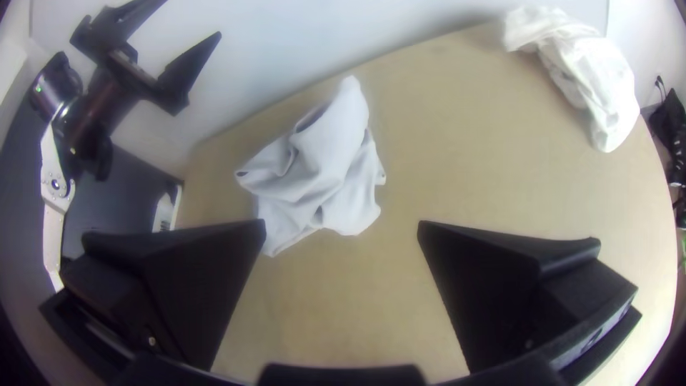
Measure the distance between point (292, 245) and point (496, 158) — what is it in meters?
0.334

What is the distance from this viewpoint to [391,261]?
0.950ft

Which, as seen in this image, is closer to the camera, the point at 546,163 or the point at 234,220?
the point at 546,163

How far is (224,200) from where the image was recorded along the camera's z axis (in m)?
0.568

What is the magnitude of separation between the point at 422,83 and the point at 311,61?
36.2 centimetres

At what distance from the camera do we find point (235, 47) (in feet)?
1.889

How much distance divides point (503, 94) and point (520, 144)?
0.086 meters

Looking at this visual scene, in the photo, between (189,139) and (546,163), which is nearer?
(546,163)

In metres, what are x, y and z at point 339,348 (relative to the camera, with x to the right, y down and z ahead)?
(-0.005, 0.250, 0.264)

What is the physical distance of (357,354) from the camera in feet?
0.813

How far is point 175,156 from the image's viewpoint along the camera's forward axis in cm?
116.6

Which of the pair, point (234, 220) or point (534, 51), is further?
point (234, 220)

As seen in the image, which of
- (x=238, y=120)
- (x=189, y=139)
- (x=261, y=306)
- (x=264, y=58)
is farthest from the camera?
(x=189, y=139)

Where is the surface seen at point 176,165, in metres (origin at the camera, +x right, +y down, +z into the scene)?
(-1.040, 0.009, 1.268)

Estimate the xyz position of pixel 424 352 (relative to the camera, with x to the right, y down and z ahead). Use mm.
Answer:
(94, 219, 212)

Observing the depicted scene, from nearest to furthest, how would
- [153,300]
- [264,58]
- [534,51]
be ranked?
1. [153,300]
2. [534,51]
3. [264,58]

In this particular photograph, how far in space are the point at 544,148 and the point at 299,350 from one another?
446mm

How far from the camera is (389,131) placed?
0.382m

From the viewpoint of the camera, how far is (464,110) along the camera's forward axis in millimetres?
322

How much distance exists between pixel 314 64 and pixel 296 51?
0.064 meters

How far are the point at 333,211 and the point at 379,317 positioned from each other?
0.500 feet

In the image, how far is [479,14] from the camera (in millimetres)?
448

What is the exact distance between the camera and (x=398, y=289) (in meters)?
0.268
